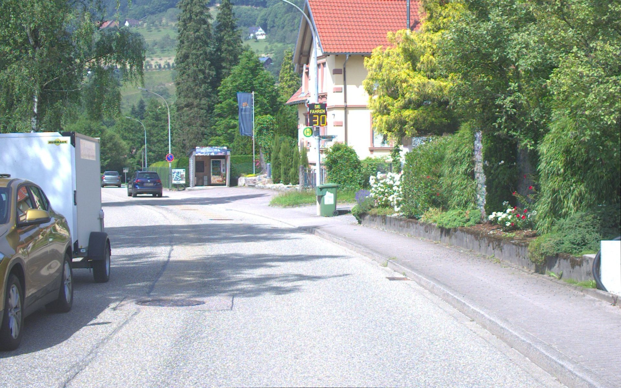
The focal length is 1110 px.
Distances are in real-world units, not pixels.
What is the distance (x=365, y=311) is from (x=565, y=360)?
13.3 ft

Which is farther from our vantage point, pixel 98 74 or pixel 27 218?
pixel 98 74

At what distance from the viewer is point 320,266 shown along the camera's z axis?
1812cm

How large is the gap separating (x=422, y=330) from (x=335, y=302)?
2.49m

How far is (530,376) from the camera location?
27.7 feet

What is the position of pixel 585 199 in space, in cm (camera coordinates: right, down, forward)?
(368, 13, 1471)

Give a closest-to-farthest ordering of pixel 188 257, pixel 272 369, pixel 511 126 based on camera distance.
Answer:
pixel 272 369
pixel 511 126
pixel 188 257

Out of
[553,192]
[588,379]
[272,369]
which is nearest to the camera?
[588,379]

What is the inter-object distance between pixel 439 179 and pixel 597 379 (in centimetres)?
1474

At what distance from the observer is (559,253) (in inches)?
540

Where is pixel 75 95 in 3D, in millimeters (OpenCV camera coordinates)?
(-10873, -4384, 51700)

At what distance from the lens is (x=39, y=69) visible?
49389 mm

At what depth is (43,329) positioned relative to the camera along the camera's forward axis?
34.8 feet

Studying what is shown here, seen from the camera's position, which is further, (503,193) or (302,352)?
(503,193)

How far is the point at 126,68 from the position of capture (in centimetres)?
5187

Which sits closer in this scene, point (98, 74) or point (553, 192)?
point (553, 192)

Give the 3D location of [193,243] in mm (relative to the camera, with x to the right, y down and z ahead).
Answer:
(-2478, 1151, 23934)

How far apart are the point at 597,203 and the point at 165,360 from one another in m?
7.54

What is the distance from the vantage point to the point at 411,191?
2567 cm

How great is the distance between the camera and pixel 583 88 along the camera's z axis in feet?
40.4

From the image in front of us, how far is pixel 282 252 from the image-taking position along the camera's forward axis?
21254mm

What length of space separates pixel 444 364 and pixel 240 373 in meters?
1.70

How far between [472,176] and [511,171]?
199cm
